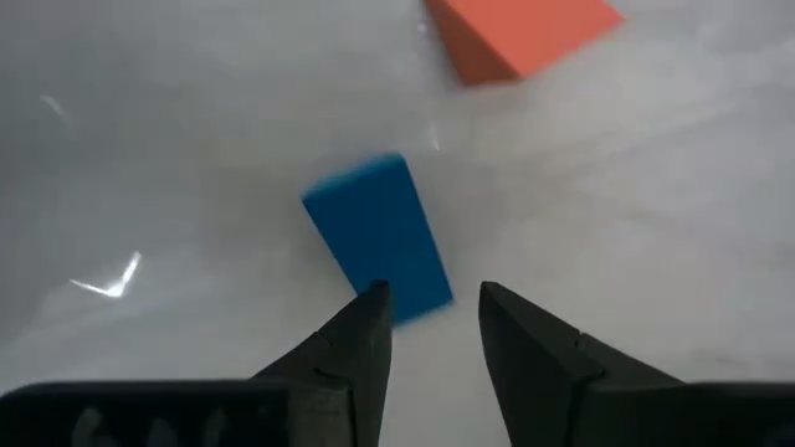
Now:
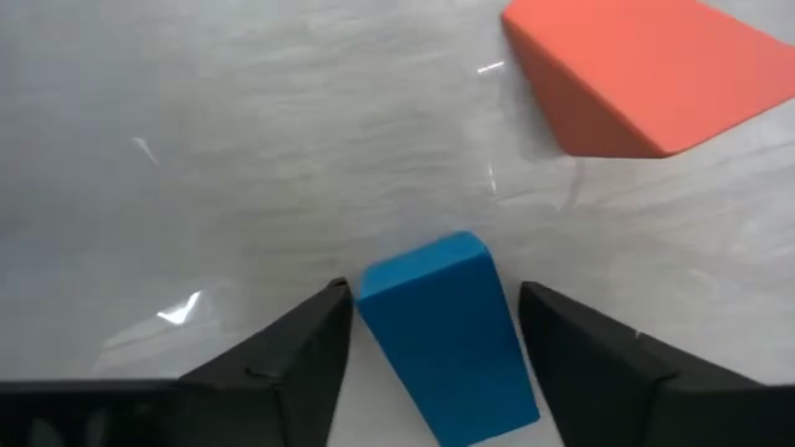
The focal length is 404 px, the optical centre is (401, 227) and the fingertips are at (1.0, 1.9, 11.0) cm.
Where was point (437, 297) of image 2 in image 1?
[369, 197]
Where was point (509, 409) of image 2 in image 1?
[427, 288]
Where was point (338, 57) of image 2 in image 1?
[280, 7]
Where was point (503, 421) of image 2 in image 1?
[425, 298]
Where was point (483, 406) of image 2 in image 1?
[409, 287]
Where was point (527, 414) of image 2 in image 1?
[443, 293]
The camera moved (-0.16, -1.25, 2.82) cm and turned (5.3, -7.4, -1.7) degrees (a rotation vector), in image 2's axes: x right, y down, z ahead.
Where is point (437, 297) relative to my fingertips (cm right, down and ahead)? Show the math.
In image 1: (369, 197)
Lens distortion: small
Without the rotation = (369, 197) rotated by (-5.3, 7.4, 1.7) degrees = (422, 234)
Parallax in y = 234 - 297 = -63 px
Pixels from centre = 234 - 227 = 7 px
Depth = (focal length × move down - pixels from centre × move ahead) / parallax = (404 × (-1.25) - 7 × 2.82) / (-63) = (-505 - 19.74) / (-63) = -524.74 / (-63) = 8.3 cm
Right of the camera = (x - centre x) × depth / focal length = (437 - 401) × 8.3 / 404 = 0.7 cm
Down from the camera = (y - centre y) × depth / focal length = (297 - 227) × 8.3 / 404 = 1.4 cm
From the fingertips = (right, down, depth) - fingertips = (0.7, 1.4, 8.3) - (1.0, 1.9, 11.0) = (-0.3, -0.5, -2.7) cm
Would closing now pinch that exact spot? maybe
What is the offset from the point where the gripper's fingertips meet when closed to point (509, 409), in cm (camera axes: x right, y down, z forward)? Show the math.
In image 1: (427, 288)
Lens distortion: small
Without the rotation = (427, 288) rotated by (-5.3, 7.4, 1.7) degrees = (479, 330)
Parallax in y = 330 - 409 = -79 px
Pixels from centre = 330 - 227 = 103 px
Depth = (focal length × move down - pixels from centre × move ahead) / parallax = (404 × (-1.25) - 103 × 2.82) / (-79) = (-505 - 290.46) / (-79) = -795.46 / (-79) = 10.1 cm
Right of the camera = (x - centre x) × depth / focal length = (509 - 401) × 10.1 / 404 = 2.7 cm
Down from the camera = (y - centre y) × depth / focal length = (409 - 227) × 10.1 / 404 = 4.5 cm
From the fingertips = (right, down, depth) - fingertips = (2.7, 4.5, 10.1) - (1.0, 1.9, 11.0) = (1.7, 2.6, -0.9) cm
Would closing now pinch that exact spot? no
